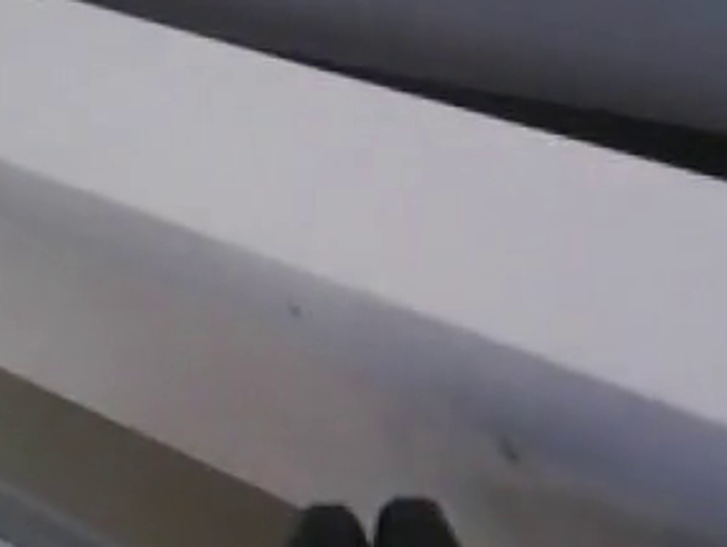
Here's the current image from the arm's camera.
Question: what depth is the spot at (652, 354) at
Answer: ~0.10 meters.

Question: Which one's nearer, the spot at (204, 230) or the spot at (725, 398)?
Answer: The spot at (725, 398).

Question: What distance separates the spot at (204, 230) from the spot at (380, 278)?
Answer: ~0.02 meters.

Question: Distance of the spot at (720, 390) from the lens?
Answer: ~0.10 meters.

